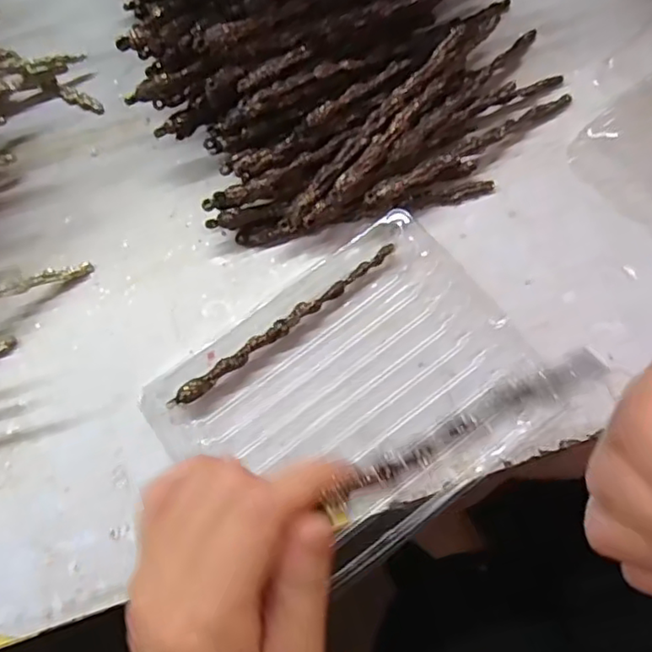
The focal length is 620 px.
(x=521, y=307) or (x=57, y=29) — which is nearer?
(x=521, y=307)

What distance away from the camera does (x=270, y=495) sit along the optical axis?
0.212 m

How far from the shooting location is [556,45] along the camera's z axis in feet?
1.368

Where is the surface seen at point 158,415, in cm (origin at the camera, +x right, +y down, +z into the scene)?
(-8.8, 4.7, 32.5)

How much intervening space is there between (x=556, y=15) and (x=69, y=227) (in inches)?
13.59

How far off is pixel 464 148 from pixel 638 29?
140mm

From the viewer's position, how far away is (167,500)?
0.237m

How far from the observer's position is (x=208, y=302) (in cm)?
36.4

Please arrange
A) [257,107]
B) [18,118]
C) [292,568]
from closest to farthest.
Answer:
[292,568], [257,107], [18,118]

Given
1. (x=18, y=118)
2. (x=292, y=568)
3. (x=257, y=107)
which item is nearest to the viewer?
(x=292, y=568)

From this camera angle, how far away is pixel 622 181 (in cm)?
37.8

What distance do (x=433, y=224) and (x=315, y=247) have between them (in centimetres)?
7.2

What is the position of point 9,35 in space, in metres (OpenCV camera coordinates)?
(-0.218, -0.199, 0.425)

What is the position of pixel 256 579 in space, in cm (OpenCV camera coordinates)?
(-2.3, 8.3, 20.1)

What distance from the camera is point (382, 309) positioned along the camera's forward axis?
14.21 inches

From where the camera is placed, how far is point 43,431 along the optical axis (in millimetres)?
341

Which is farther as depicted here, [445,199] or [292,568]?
[445,199]

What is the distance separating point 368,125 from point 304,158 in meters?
0.041

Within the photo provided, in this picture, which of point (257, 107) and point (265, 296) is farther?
point (265, 296)

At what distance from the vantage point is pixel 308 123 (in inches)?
13.78

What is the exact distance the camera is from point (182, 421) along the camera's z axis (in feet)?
1.081

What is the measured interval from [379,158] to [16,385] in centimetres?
24.3

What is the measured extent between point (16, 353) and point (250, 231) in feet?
0.505
